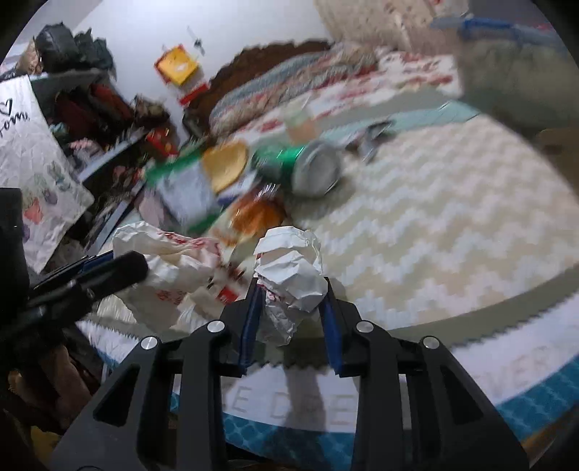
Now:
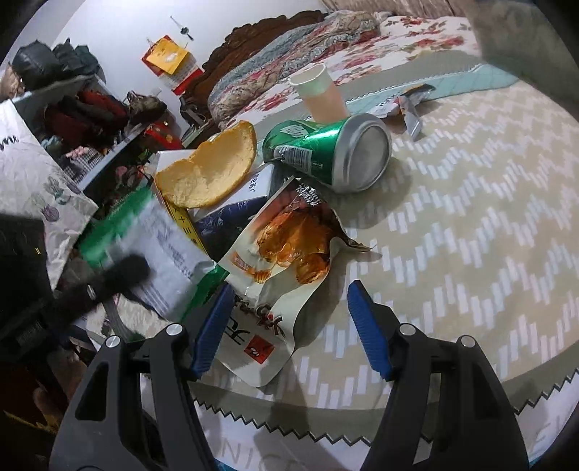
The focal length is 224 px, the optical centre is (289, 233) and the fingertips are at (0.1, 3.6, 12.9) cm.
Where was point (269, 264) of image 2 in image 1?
[239, 235]
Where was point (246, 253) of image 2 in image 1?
[223, 228]
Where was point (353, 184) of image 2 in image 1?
[310, 191]
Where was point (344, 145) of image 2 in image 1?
[303, 162]
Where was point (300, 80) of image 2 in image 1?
[288, 111]
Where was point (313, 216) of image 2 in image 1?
[272, 203]
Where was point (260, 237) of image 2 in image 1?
[233, 217]
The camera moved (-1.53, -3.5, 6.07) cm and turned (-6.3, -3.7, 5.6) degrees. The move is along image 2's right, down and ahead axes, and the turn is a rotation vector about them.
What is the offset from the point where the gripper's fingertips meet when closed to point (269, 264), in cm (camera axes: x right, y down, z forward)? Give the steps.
Match in image 1: (239, 235)
Lens distortion: small
Without the rotation = (239, 235) rotated by (6.3, 3.7, -5.6) degrees = (253, 215)
Shift in y = 215 - 264 = -49 px
Pixels from centre = 215 - 233 = -18 px
Depth = (focal length * move down - pixels from centre * move ahead) / shift = (224 * (-3.5) - (-18) * 6.07) / (-49) = (-784 - (-109.26)) / (-49) = -674.74 / (-49) = 13.8 cm
Right of the camera = (x - centre x) * depth / focal length = (269 - 289) * 13.8 / 224 = -1.2 cm
Down from the camera = (y - centre y) * depth / focal length = (264 - 233) * 13.8 / 224 = 1.9 cm
From the fingertips = (right, down, depth) - fingertips = (-1.2, 1.9, 13.8) - (0.1, 3.6, 12.9) = (-1.3, -1.7, 0.9) cm
Between the fingers? maybe
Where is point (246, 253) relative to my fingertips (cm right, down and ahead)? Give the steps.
Match in image 1: (223, 228)
Lens distortion: small
Without the rotation = (223, 228) rotated by (6.3, 3.7, -5.6) degrees = (237, 209)
Shift in y = 209 - 253 = -44 px
Pixels from centre = 209 - 233 = -24 px
Depth = (focal length * move down - pixels from centre * move ahead) / shift = (224 * (-3.5) - (-24) * 6.07) / (-44) = (-784 - (-145.68)) / (-44) = -638.32 / (-44) = 14.5 cm
Right of the camera = (x - centre x) * depth / focal length = (246 - 289) * 14.5 / 224 = -2.8 cm
Down from the camera = (y - centre y) * depth / focal length = (253 - 233) * 14.5 / 224 = 1.3 cm
From the fingertips = (right, down, depth) - fingertips = (-2.8, 1.3, 14.5) - (0.1, 3.6, 12.9) = (-2.9, -2.3, 1.6) cm
Between the fingers? no
